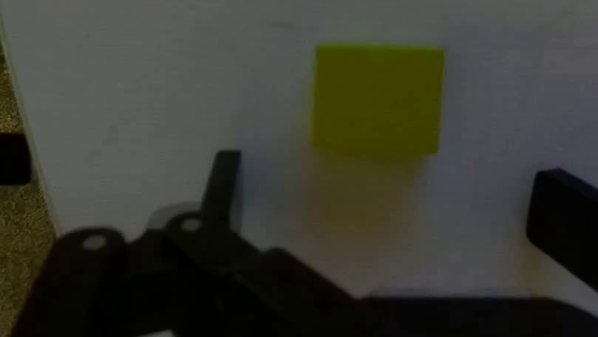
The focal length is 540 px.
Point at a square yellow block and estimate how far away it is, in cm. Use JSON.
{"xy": [377, 86], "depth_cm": 13.8}
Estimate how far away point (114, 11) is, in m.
0.160
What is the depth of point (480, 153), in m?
0.152
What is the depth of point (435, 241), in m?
0.157
